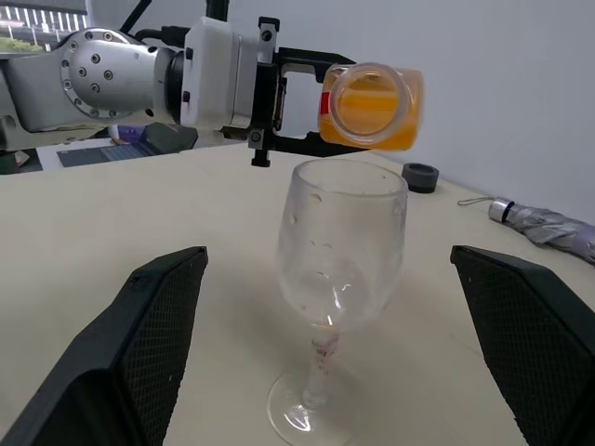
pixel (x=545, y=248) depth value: 50 centimeters
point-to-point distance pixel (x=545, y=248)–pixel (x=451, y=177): 25 centimeters
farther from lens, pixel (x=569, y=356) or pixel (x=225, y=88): pixel (x=225, y=88)
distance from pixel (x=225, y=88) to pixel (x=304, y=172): 6 centimeters
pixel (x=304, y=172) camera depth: 19 centimeters
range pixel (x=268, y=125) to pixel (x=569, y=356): 20 centimeters
